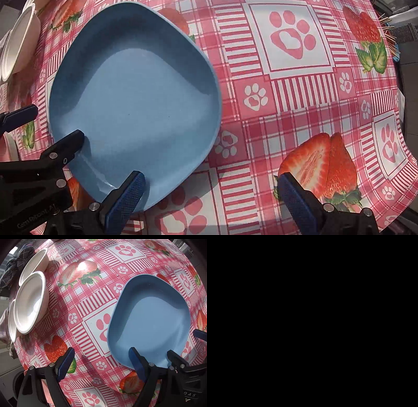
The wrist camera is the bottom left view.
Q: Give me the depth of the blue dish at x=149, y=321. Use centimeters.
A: Roughly 11.8 centimeters.
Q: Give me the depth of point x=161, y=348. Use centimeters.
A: Roughly 11.3 centimeters.
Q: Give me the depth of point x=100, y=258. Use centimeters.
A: Roughly 11.6 centimeters.
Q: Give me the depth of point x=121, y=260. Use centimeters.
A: Roughly 11.0 centimeters.
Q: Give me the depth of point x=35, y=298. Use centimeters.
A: Roughly 14.0 centimeters.
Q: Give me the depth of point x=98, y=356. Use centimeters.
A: Roughly 12.9 centimeters.
